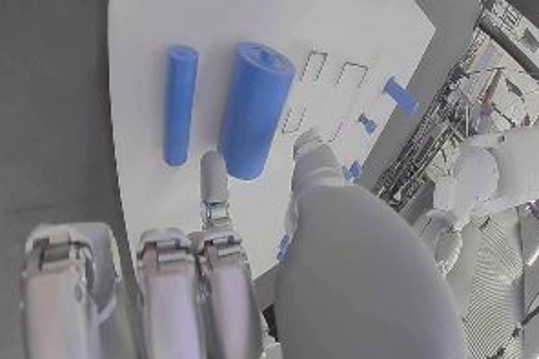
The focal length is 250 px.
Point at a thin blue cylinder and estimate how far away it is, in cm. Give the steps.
Pixel: (179, 101)
Endpoints: (178, 165), (182, 46)
Size in pixels = sqrt((182 - 178)^2 + (165 - 46)^2) = 119 px
Physical size ≈ 5.2 cm
Distance from the camera = focal length * physical size / size in pixels = 250 * 5.2 / 119 = 10.9 cm
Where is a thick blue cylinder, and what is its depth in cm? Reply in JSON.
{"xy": [257, 110], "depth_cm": 12.2}
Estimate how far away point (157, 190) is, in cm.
14.5
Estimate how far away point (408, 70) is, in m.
0.301
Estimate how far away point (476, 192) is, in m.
0.335
